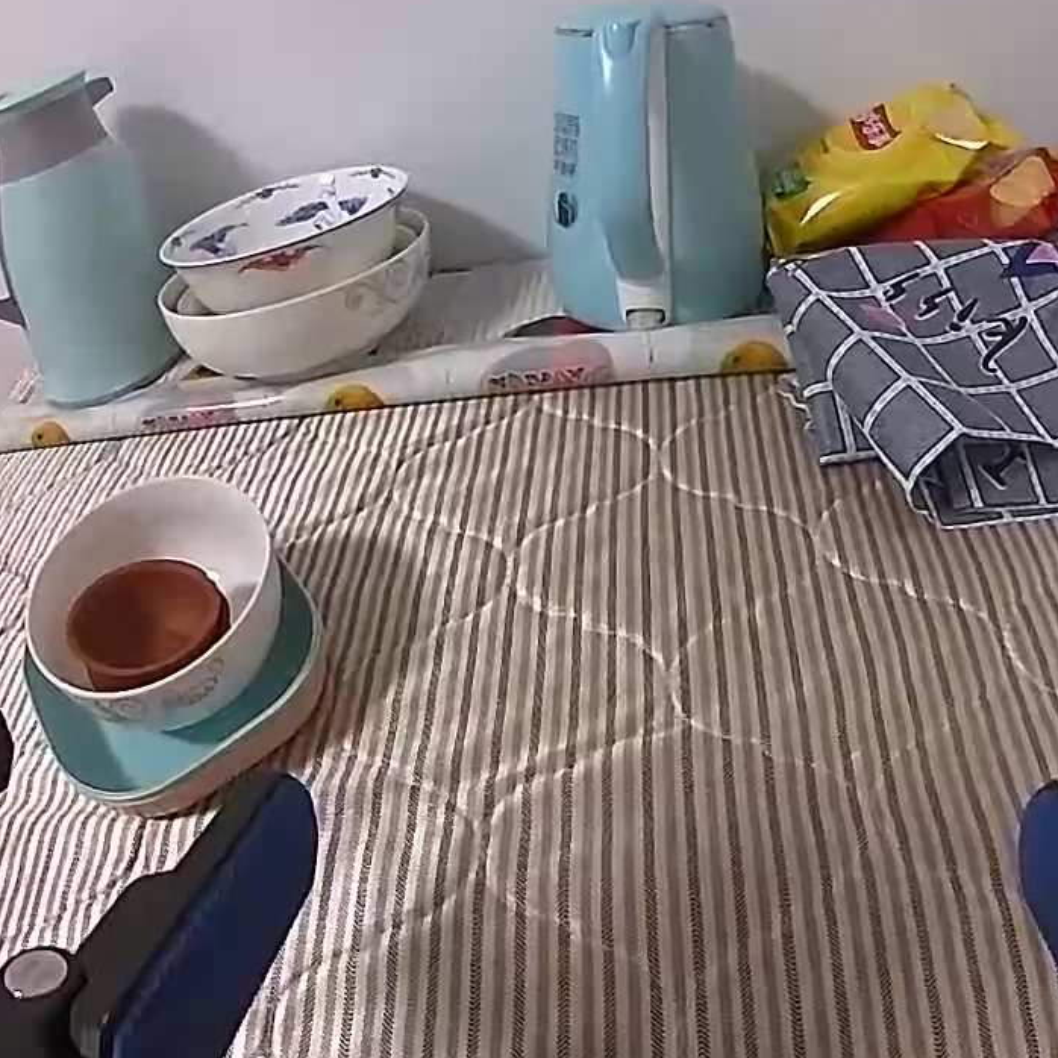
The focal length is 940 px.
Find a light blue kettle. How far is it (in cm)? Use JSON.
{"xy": [654, 190], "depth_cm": 51.8}
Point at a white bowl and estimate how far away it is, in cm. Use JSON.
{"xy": [191, 517], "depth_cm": 39.4}
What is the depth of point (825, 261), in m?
0.521
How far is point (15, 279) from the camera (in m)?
0.538
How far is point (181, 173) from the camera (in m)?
0.640
